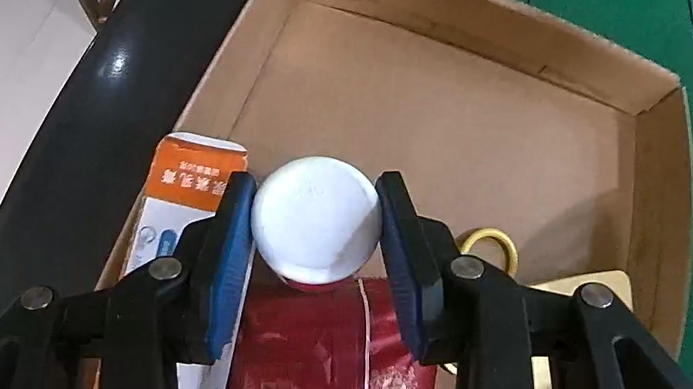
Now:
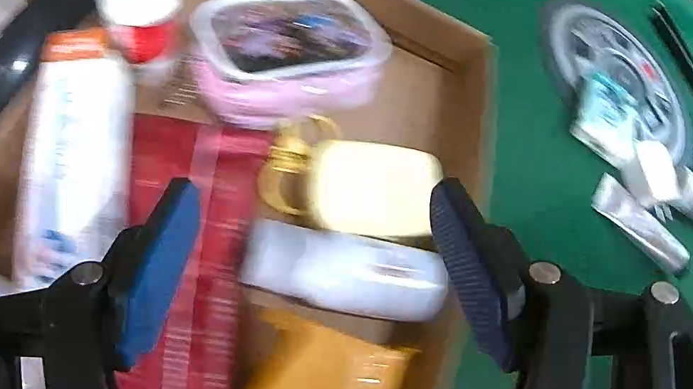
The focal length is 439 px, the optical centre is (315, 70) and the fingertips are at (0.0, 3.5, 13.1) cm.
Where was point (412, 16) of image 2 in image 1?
[594, 57]
